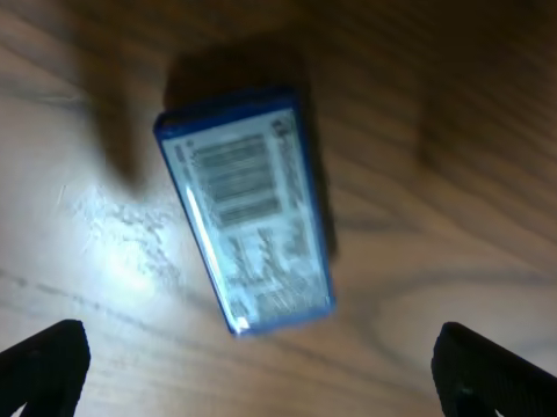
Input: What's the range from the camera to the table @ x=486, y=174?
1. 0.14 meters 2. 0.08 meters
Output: 1
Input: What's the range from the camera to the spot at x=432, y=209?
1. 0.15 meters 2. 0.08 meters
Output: 1
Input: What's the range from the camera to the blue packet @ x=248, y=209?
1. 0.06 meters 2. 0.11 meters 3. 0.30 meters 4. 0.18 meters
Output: 2
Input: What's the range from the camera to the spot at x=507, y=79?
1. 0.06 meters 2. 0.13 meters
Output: 2
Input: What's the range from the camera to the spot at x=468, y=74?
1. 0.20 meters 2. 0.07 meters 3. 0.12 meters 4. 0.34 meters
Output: 3
